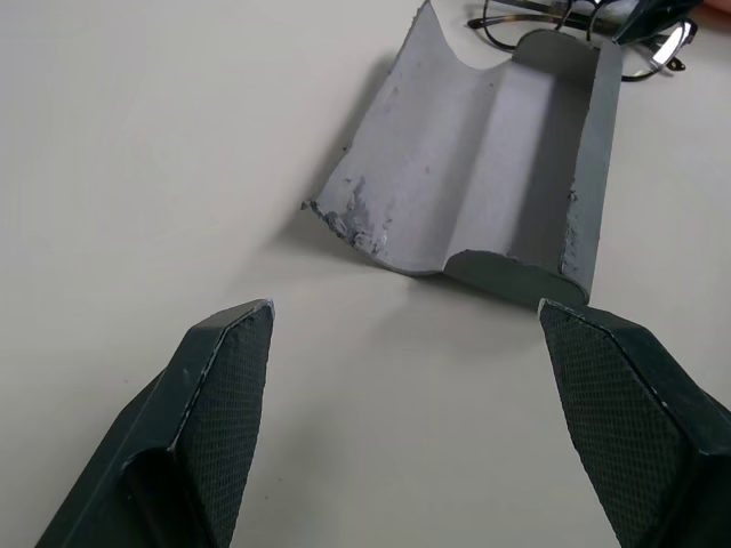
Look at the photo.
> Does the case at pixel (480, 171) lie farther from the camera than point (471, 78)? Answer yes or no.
No.
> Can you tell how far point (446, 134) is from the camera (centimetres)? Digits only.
23.7
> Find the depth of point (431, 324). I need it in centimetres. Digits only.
18.3
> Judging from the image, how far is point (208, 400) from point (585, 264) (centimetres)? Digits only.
14.8
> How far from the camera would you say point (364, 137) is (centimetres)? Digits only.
21.5
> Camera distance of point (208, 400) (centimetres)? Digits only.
6.5
